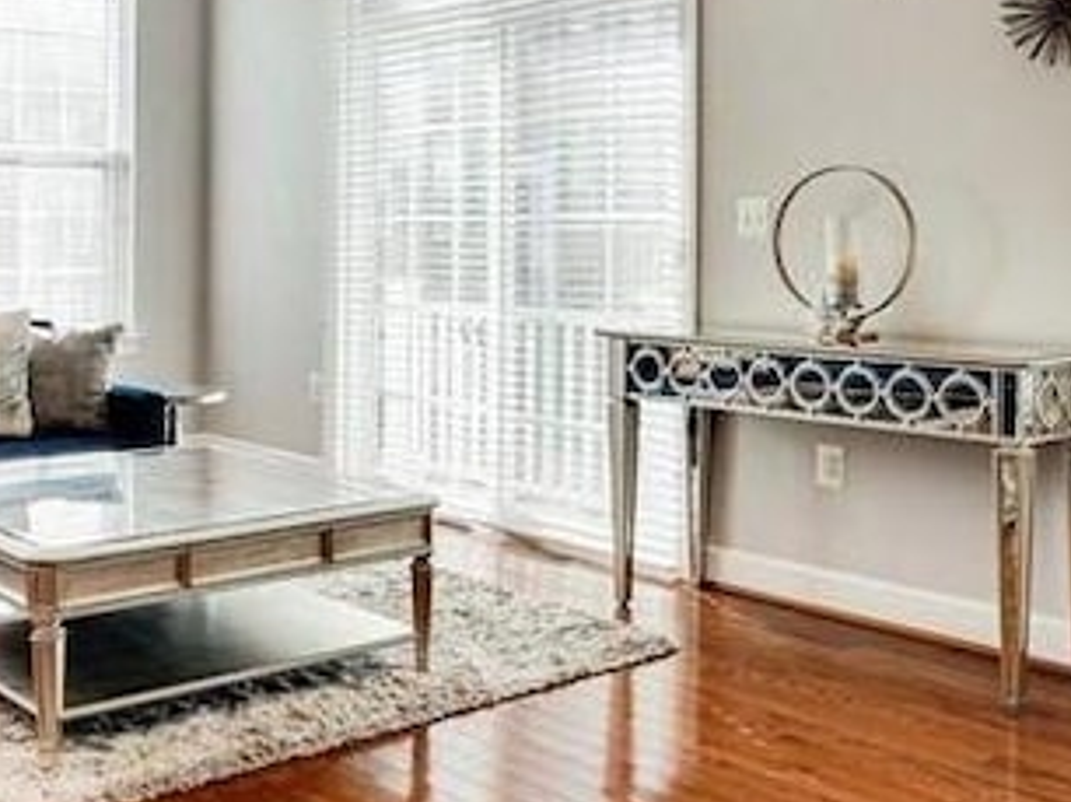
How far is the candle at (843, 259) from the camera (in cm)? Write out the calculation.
Edge pixels: (838, 216), (847, 305)
Actual size ≈ 23.5 cm
Apparent size = √((847 - 838)² + (305 - 216)²) = 89 px
Focal length ≈ 1440 px
Distance from the camera = focal length × actual size / apparent size = 1440 × 23.5 / 89 = 380.2 cm
